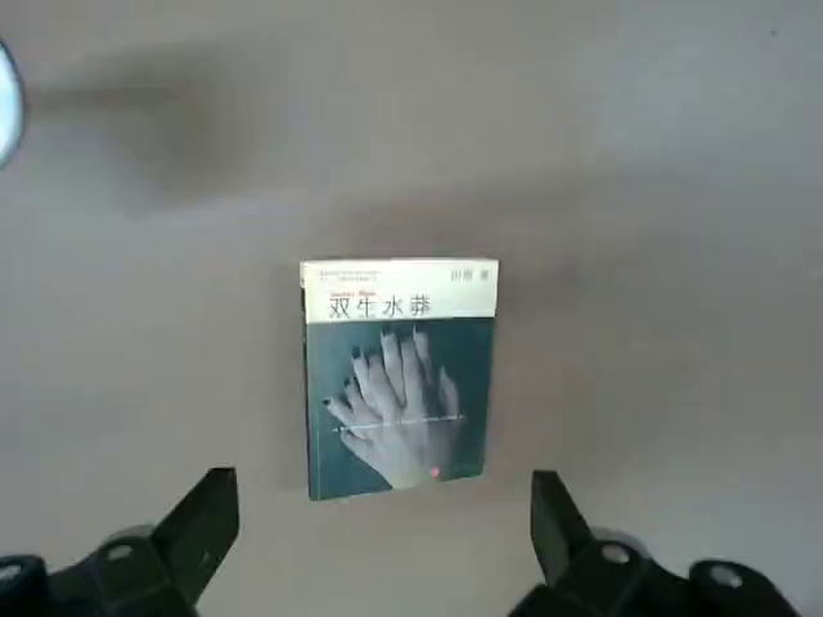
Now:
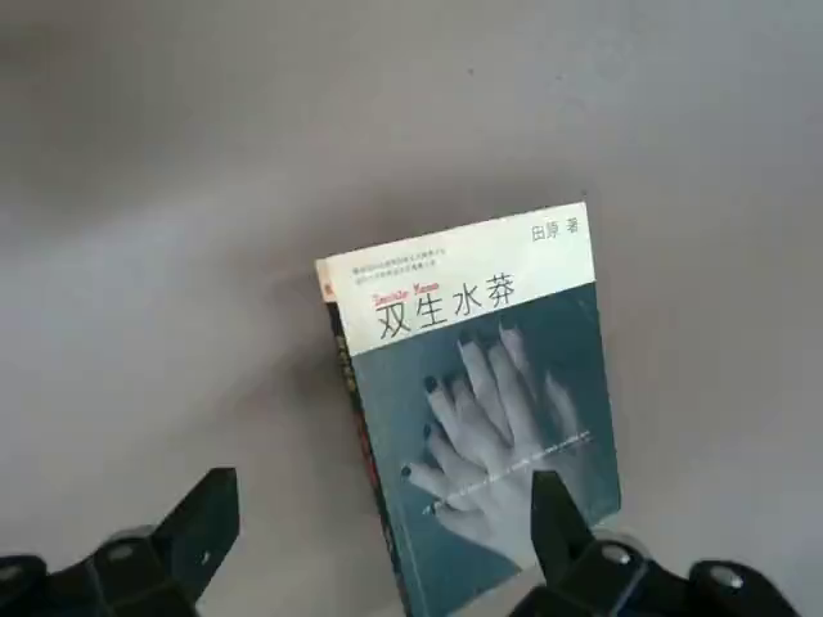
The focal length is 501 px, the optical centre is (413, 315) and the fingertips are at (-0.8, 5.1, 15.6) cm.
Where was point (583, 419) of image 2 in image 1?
[463, 406]
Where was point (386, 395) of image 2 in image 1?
[324, 352]
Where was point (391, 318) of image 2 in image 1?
[339, 306]
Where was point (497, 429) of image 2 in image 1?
[395, 394]
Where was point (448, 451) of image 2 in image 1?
[358, 398]
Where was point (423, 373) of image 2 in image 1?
[352, 345]
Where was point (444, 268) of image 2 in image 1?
[381, 283]
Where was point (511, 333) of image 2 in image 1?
[421, 335]
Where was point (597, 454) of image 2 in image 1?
[470, 432]
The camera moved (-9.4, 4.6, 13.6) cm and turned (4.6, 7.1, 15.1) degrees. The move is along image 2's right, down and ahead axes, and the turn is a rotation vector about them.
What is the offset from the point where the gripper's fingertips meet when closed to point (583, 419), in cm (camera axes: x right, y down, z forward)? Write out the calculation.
In image 1: (463, 406)
Lens distortion: small
Corrected for the turn = (463, 406) rotated by (-4.6, -7.1, -15.1) degrees = (429, 439)
Shift in x = 429 - 583 = -154 px
Pixels from centre = 429 - 413 = 16 px
Depth = (focal length × move right - pixels from centre × move ahead) / shift = (501 × (-9.4) - 16 × 13.6) / (-154) = (-4709.4 - 217.6) / (-154) = -4927 / (-154) = 32.0 cm
Right of the camera = (x - centre x) × depth / focal length = (583 - 413) × 32.0 / 501 = 10.9 cm
Down from the camera = (y - centre y) × depth / focal length = (419 - 315) × 32.0 / 501 = 6.6 cm
Offset = (right, down, depth) - fingertips = (10.9, 6.6, 32.0) - (-0.8, 5.1, 15.6) = (11.7, 1.5, 16.4) cm
Would closing now pinch that exact spot? no
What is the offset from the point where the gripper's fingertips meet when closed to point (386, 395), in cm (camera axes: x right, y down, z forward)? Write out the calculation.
In image 1: (324, 352)
Lens distortion: small
Corrected for the turn = (324, 352) rotated by (-4.6, -7.1, -15.1) degrees = (276, 425)
Shift in x = 276 - 386 = -110 px
Pixels from centre = 276 - 413 = -137 px
Depth = (focal length × move right - pixels from centre × move ahead) / shift = (501 × (-9.4) - (-137) × 13.6) / (-110) = (-4709.4 - (-1863.2)) / (-110) = -2846.2 / (-110) = 25.9 cm
Right of the camera = (x - centre x) × depth / focal length = (386 - 413) × 25.9 / 501 = -1.4 cm
Down from the camera = (y - centre y) × depth / focal length = (395 - 315) × 25.9 / 501 = 4.1 cm
Offset = (right, down, depth) - fingertips = (-1.4, 4.1, 25.9) - (-0.8, 5.1, 15.6) = (-0.6, -1.0, 10.3) cm
Would closing now pinch that exact spot? no
